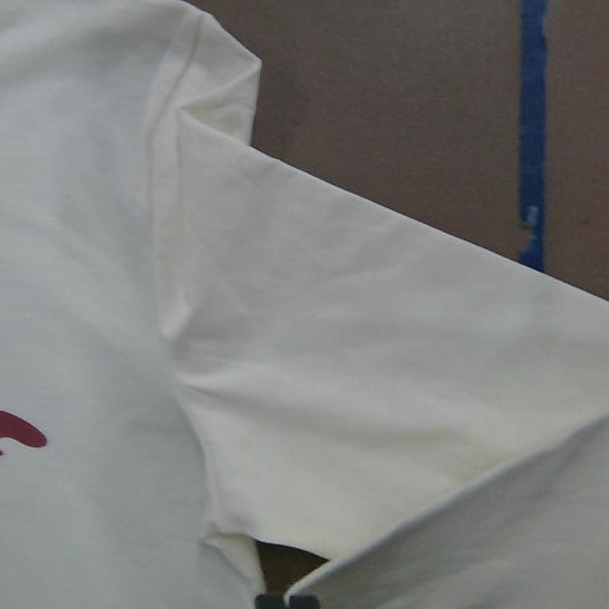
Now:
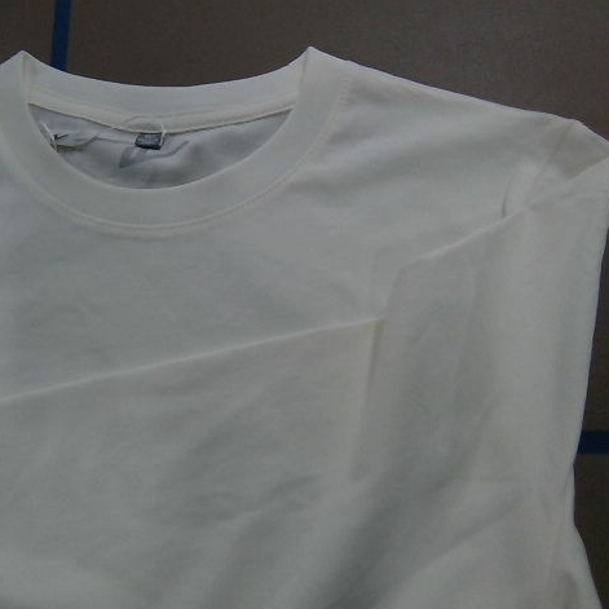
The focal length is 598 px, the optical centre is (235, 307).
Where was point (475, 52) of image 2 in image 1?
out of view
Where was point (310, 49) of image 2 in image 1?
out of view
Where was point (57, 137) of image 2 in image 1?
out of view
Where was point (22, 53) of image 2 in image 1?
out of view
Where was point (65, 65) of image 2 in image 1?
out of view
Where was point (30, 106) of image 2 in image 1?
out of view
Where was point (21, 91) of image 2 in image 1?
out of view
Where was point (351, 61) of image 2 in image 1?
out of view
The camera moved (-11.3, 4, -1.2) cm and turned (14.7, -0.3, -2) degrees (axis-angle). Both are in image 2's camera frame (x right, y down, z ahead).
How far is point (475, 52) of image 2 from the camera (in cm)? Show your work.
Match in image 1: out of view, so can't triangulate
Depth: about 30.8 cm
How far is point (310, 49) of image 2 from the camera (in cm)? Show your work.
Match in image 1: out of view, so can't triangulate
Depth: about 32.0 cm
